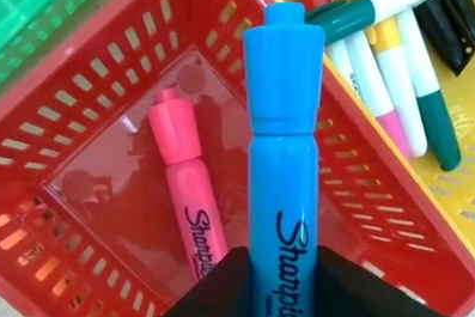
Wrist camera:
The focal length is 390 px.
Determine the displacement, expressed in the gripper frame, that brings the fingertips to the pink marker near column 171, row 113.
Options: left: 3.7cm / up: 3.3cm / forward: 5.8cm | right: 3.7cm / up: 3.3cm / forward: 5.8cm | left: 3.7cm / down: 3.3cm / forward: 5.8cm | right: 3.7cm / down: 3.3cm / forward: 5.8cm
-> left: 3.7cm / up: 3.3cm / forward: 5.8cm
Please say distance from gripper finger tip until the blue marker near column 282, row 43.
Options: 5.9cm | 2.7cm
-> 5.9cm
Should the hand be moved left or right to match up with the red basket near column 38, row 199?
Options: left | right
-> left
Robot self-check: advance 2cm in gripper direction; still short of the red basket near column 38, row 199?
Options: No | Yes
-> Yes
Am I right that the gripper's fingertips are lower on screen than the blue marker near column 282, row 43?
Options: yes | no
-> yes
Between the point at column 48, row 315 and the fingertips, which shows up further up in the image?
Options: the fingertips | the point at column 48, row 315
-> the fingertips
